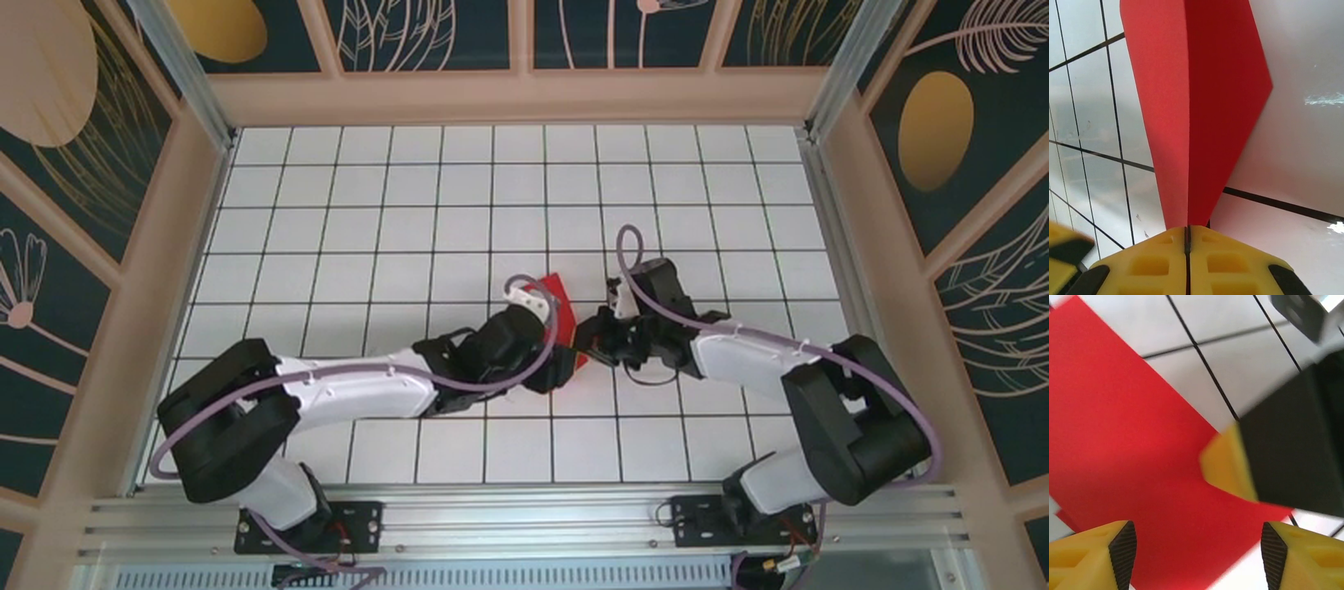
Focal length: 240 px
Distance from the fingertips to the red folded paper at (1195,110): 2.3 inches.
